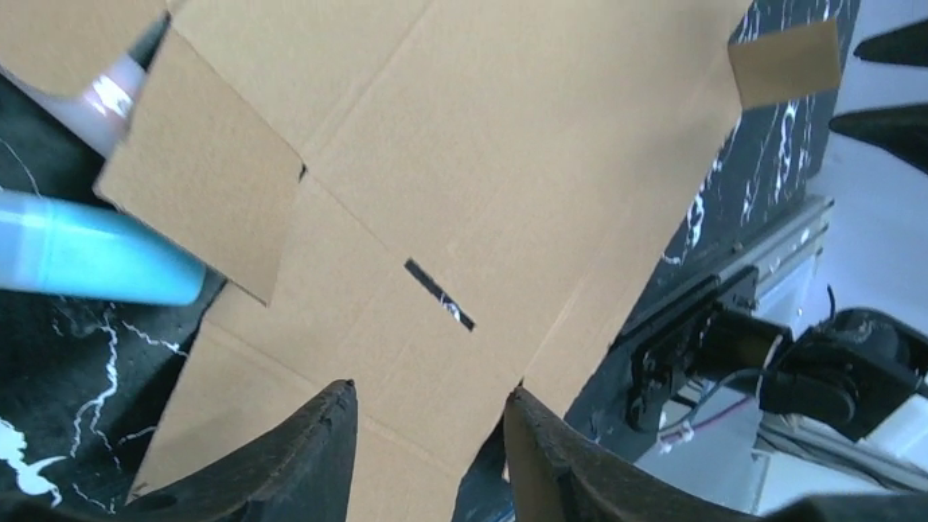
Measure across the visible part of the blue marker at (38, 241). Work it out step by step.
True size ~ 2.3 cm
Opposite edges: (32, 291), (44, 197)
Size in pixels = sqrt((44 - 32)**2 + (291 - 197)**2) = 95 px
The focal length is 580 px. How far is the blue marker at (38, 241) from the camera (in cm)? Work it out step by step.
Distance = focal length * true size / size in pixels = 580 * 2.3 / 95 = 14.0 cm
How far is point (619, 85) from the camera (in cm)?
30.4
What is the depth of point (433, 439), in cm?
29.4
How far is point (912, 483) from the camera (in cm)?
65.8
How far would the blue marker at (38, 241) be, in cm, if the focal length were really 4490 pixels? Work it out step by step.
Distance = focal length * true size / size in pixels = 4490 * 2.3 / 95 = 108.7 cm
